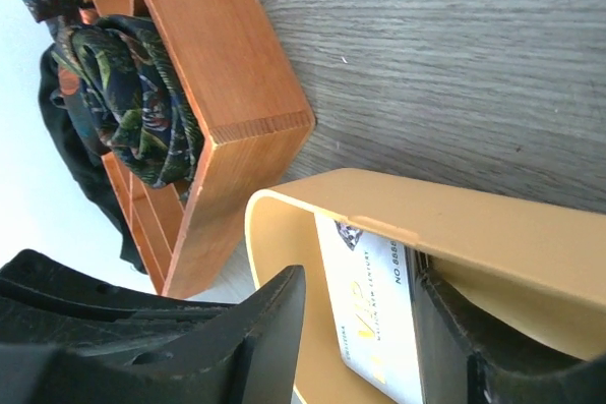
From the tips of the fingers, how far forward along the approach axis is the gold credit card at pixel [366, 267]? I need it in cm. 0.5 centimetres
